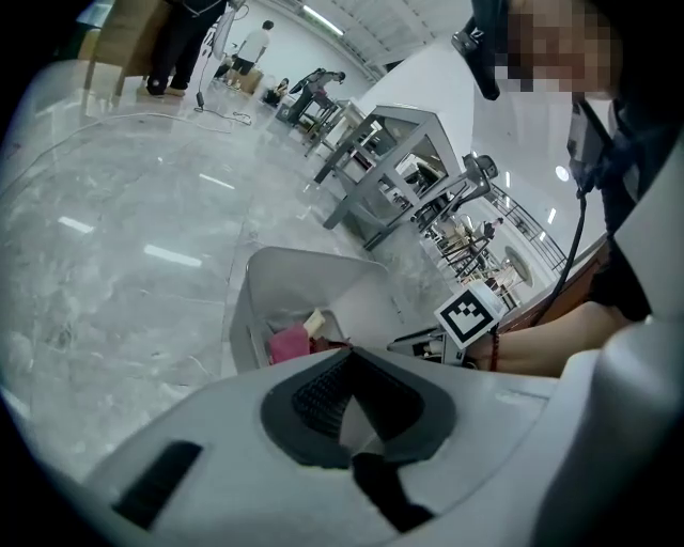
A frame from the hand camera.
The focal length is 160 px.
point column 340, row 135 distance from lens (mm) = 1889
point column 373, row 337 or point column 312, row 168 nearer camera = point column 373, row 337
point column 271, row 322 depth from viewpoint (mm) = 355
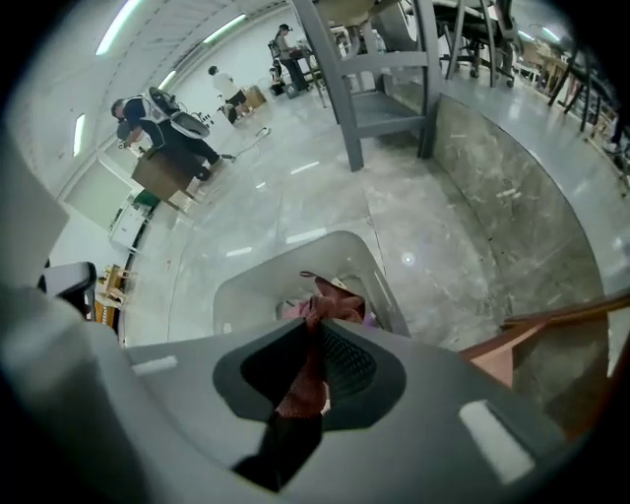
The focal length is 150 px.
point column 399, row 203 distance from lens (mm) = 513
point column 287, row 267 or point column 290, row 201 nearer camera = point column 287, row 267
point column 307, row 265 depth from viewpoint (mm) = 375
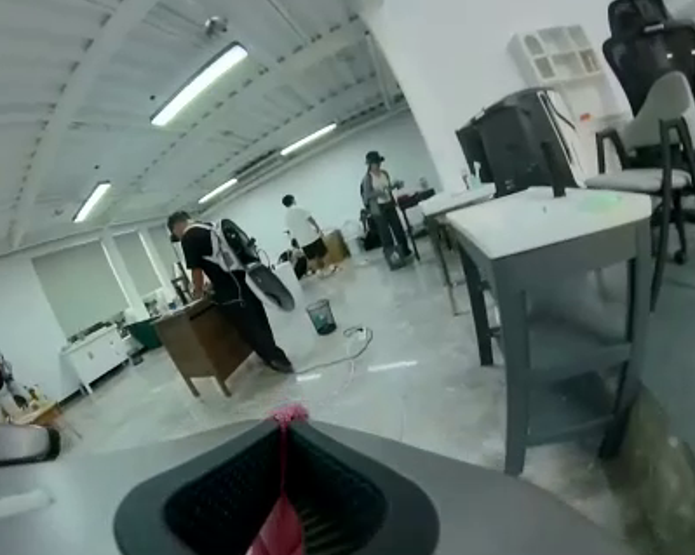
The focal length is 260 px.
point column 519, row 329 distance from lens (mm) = 567
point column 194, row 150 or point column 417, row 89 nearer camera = point column 417, row 89
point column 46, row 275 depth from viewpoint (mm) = 2541
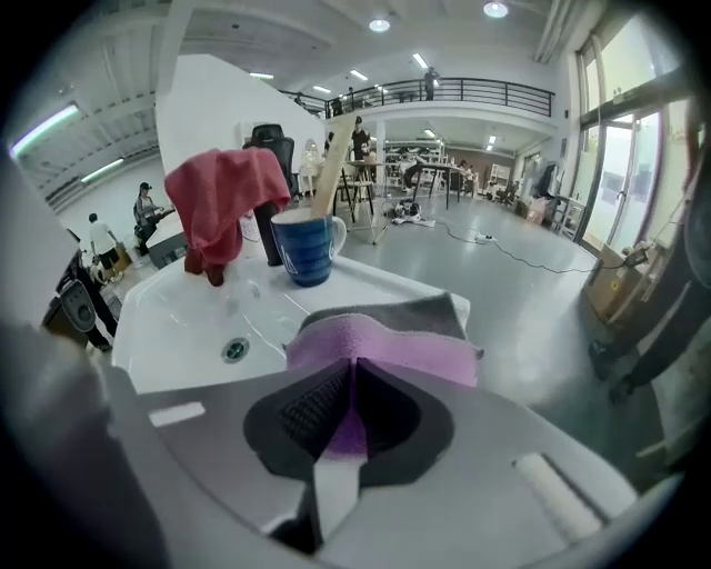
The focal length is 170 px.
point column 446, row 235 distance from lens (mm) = 1714
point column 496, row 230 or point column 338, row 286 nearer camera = point column 338, row 286
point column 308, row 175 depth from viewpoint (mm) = 3863
